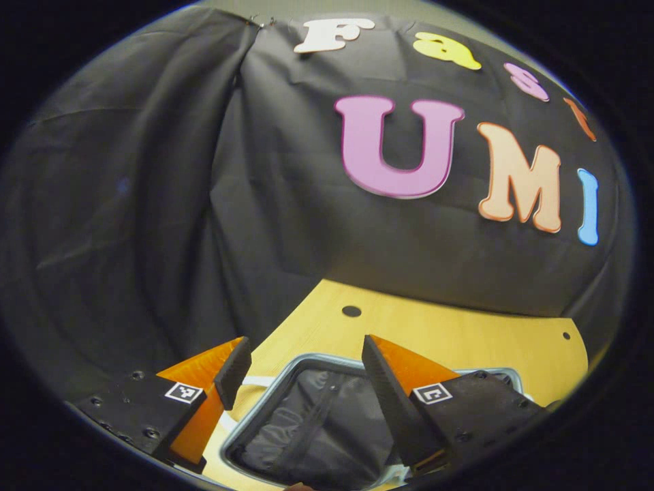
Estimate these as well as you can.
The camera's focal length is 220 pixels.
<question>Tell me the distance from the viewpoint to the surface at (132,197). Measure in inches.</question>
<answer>14.3in</answer>
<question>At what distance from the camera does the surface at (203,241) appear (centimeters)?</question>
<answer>60.2cm</answer>
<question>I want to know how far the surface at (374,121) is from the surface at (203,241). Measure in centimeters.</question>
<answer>61.9cm</answer>
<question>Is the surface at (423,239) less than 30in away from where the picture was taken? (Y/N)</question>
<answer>Y</answer>
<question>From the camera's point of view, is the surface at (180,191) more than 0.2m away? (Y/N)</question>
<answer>Y</answer>
